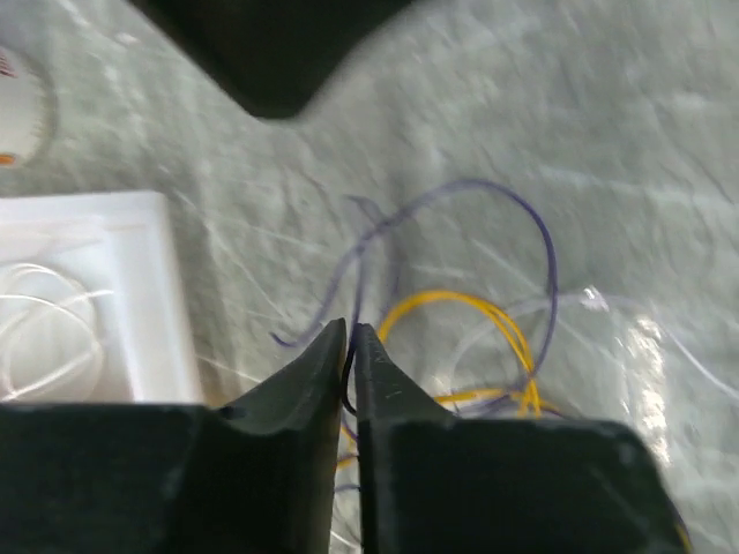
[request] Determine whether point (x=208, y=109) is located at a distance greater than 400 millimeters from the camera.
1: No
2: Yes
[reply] 1
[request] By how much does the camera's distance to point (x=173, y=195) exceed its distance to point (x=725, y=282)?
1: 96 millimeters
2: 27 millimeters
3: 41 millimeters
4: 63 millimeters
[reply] 4
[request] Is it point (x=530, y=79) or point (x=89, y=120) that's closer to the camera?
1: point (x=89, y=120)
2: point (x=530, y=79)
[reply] 2
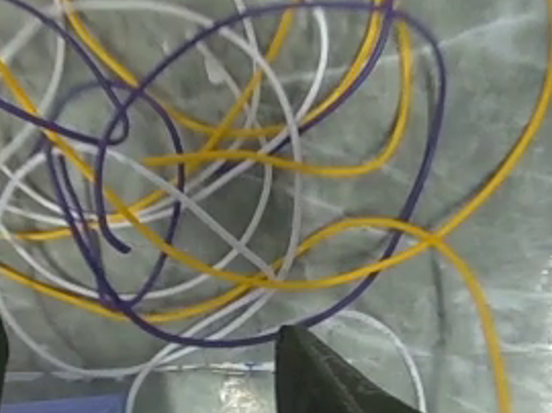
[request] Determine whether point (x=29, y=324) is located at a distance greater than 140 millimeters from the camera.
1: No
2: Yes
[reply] 2
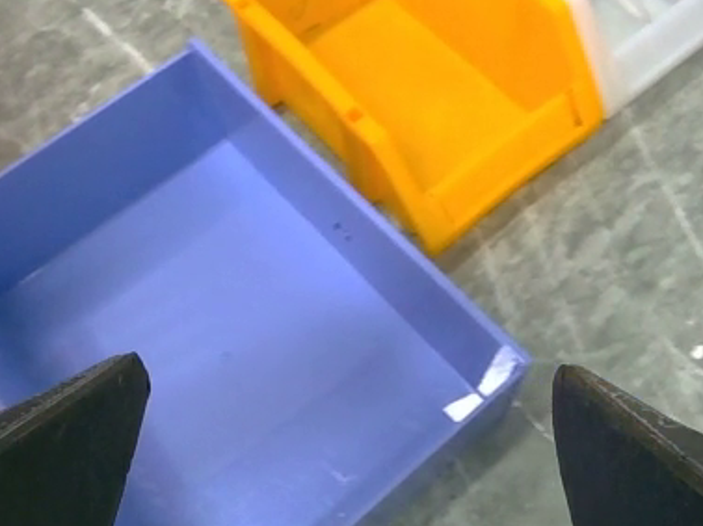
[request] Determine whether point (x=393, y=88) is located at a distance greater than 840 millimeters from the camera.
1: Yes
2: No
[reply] 2
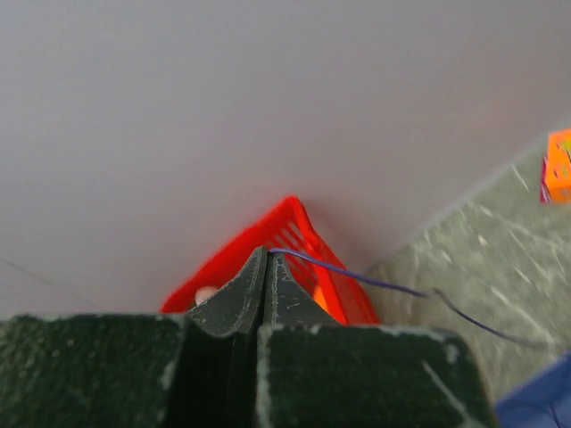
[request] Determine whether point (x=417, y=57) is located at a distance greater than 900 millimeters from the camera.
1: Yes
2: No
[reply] 2
